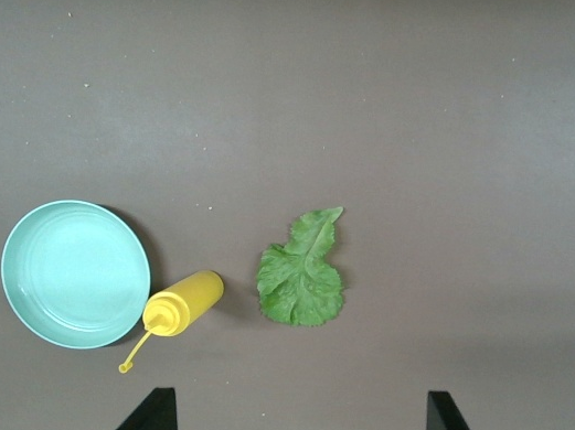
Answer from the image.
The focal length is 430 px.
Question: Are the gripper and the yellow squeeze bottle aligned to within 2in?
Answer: no

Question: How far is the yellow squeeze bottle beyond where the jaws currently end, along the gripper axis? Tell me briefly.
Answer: 10.2in along the approach axis.

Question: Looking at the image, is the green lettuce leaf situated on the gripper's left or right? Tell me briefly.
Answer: For the green lettuce leaf, it's left.

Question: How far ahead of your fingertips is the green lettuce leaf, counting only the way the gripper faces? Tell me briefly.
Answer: Around 15.5in forward.

